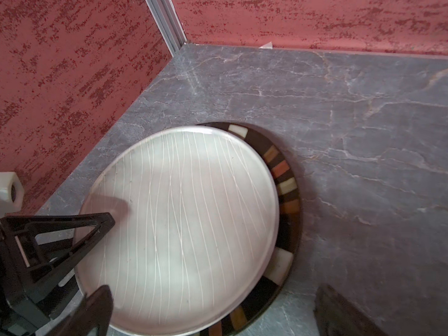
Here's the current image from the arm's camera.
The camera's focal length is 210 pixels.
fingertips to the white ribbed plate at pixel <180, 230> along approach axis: 10.9 centimeters
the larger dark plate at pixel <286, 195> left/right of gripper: right
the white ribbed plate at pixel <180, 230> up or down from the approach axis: down
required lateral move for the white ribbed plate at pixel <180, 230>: left
